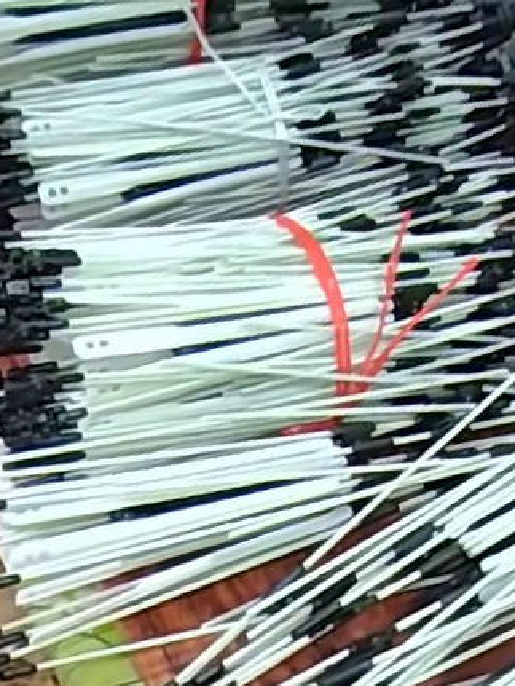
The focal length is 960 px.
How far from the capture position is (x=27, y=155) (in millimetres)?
512

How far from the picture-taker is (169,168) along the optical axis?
1.735 ft

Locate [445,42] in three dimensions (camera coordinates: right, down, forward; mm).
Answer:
(110, -175, 575)

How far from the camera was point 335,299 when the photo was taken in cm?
43.4

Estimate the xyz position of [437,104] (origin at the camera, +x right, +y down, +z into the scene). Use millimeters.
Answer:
(104, -136, 561)

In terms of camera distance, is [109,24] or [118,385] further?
[109,24]

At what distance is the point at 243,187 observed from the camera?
548 mm

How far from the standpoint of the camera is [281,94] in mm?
548

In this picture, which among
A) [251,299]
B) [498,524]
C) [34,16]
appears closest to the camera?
[498,524]

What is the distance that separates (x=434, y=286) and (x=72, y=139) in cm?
20.6

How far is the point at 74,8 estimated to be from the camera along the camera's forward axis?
0.521 m

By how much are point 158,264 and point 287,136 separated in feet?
0.470

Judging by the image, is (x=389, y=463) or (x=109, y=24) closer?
(x=389, y=463)

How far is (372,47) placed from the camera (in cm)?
56.9

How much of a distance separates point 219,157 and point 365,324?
0.152 metres

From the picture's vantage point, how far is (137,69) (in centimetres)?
54.9

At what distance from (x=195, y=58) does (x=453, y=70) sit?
0.154 m

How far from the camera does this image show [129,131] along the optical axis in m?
0.522

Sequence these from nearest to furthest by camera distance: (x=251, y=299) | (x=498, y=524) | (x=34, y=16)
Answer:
(x=498, y=524) < (x=251, y=299) < (x=34, y=16)

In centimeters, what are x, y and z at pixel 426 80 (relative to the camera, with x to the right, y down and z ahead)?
(9.9, -15.3, 57.3)

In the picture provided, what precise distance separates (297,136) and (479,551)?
0.267m

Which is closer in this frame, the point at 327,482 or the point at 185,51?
the point at 327,482

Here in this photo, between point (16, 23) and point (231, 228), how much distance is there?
0.516 feet
